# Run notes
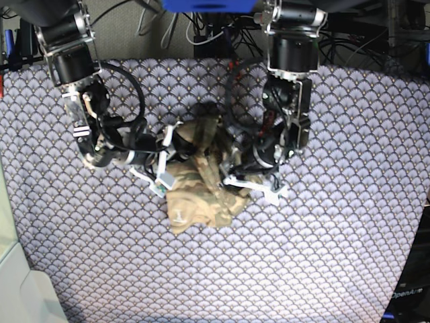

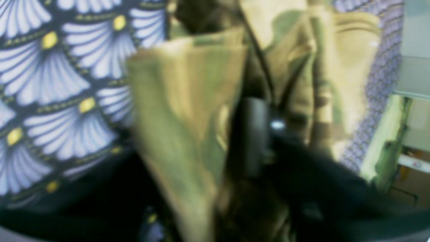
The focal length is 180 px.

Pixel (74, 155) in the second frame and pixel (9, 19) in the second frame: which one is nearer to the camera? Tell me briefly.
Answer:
That would be pixel (9, 19) in the second frame.
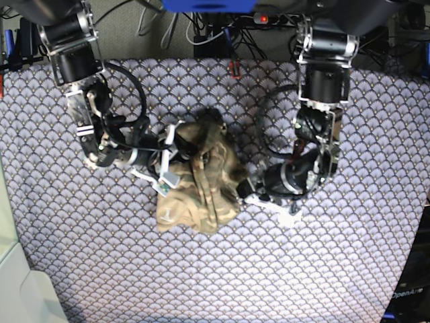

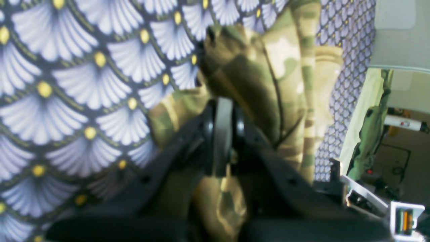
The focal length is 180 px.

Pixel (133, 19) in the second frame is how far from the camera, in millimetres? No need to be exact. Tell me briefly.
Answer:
About 88 mm from the camera.
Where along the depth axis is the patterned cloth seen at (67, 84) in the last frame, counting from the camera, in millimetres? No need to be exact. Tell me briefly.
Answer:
Around 89 mm.
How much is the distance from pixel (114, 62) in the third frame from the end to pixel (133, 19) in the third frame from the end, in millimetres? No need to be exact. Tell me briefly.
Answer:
I get 23 mm.
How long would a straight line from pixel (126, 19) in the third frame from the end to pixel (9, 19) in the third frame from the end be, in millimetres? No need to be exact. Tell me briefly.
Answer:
The distance is about 41 mm.
